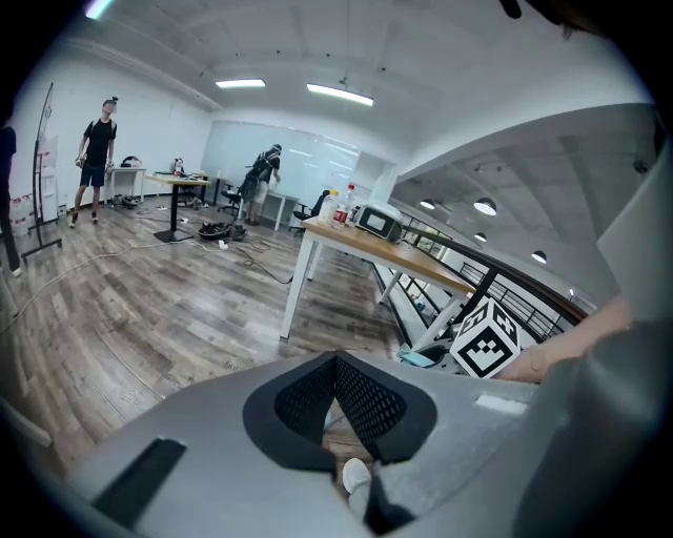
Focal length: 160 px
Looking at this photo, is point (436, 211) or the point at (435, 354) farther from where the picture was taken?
Point (436, 211)
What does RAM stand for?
Random-access memory
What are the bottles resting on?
The bottles are on the table with the wooden top.
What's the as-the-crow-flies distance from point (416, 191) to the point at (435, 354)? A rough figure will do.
6.8 m
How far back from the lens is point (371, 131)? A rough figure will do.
3.0 m
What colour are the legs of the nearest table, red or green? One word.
White
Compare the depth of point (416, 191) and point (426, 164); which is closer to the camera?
Point (426, 164)
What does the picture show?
A wide-angle view from a gripper of a bright room with a wood-look floor, tables, a few people and a cube with black-and-white markers.
